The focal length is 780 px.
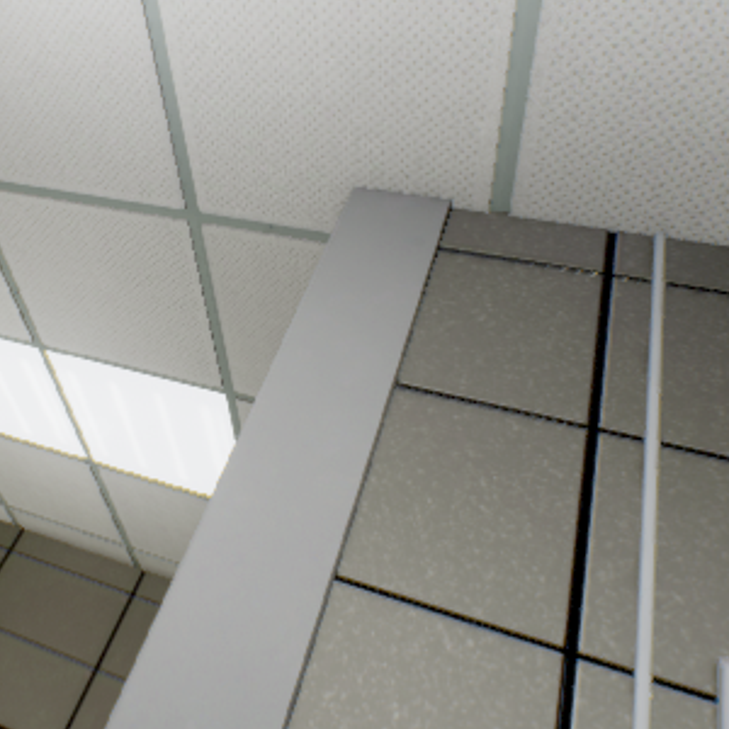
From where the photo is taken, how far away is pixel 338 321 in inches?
78.3

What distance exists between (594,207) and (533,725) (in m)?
1.32

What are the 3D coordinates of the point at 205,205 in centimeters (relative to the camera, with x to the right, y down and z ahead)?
(-55, -55, 256)

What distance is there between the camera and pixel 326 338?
6.41ft

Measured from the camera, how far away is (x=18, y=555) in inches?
211

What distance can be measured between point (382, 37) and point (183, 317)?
1501mm

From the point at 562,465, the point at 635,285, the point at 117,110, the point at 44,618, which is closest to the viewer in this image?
the point at 562,465

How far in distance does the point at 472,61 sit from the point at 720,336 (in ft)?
2.88

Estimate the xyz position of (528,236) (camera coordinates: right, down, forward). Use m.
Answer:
(0.43, -0.36, 2.23)

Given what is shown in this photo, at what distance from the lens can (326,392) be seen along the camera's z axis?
1.85 m

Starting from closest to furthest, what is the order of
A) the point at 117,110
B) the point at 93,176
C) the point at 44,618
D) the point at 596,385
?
the point at 596,385 < the point at 117,110 < the point at 93,176 < the point at 44,618

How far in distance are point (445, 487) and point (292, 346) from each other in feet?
1.64

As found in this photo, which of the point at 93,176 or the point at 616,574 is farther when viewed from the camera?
the point at 93,176

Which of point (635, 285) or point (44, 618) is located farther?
point (44, 618)

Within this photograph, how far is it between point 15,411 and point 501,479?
3.27 m

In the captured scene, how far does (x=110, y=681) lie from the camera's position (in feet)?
15.9

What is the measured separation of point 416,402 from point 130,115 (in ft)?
4.32

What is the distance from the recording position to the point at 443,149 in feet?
7.13

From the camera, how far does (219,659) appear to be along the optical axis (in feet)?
4.77

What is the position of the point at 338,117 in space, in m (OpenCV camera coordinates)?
(-0.08, -0.71, 2.17)

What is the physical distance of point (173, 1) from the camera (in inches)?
78.6

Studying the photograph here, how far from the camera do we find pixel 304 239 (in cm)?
258

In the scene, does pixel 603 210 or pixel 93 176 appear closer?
pixel 603 210
